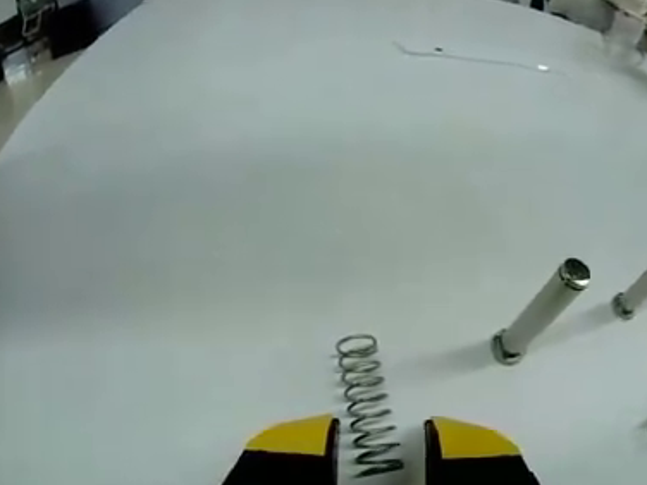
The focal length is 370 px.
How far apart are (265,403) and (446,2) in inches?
32.50

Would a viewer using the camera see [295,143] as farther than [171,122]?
No

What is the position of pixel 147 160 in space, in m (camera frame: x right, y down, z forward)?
(-0.123, -0.056, 0.227)

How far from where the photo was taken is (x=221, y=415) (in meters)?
0.125

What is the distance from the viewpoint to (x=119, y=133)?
254 millimetres

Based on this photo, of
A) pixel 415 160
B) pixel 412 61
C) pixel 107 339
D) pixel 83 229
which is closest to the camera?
pixel 107 339

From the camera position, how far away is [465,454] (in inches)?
2.88

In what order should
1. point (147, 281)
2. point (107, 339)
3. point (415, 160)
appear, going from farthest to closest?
point (415, 160) → point (147, 281) → point (107, 339)

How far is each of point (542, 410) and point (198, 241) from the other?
18.1 centimetres

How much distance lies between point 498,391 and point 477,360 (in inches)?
0.65

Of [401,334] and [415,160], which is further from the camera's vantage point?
[415,160]

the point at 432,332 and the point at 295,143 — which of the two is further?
the point at 295,143

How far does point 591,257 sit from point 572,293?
0.114m

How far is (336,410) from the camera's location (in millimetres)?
127

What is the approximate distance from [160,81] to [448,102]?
278 mm

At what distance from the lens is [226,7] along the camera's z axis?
20.72 inches

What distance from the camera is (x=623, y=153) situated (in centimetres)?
26.5

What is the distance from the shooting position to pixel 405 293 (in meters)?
0.161

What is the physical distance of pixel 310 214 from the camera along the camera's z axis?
0.634ft

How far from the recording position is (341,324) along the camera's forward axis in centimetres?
15.1

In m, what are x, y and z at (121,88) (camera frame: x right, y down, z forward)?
(-0.217, -0.158, 0.313)

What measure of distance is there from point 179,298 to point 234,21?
46.0 cm

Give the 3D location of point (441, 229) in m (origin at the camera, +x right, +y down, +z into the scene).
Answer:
(0.063, -0.007, 0.188)
